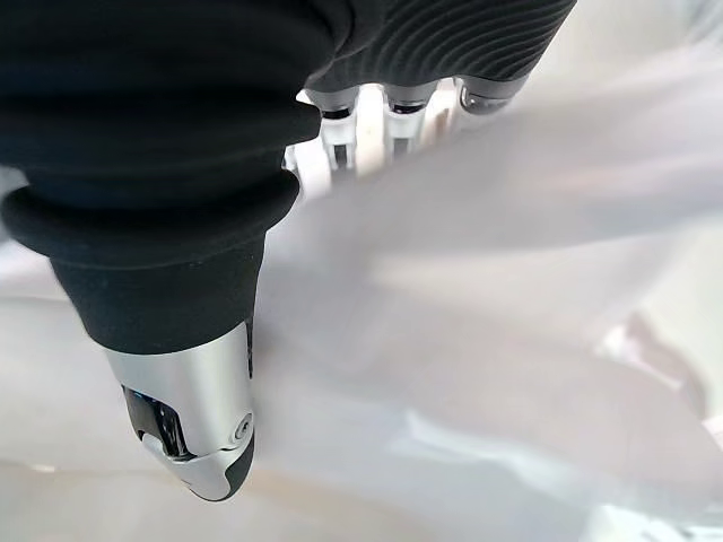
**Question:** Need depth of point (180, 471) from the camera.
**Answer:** 12.6 centimeters

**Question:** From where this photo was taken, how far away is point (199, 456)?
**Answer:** 12.0 centimeters

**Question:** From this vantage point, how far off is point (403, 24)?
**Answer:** 7.0 centimeters

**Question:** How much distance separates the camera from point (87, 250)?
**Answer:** 6.4 centimeters

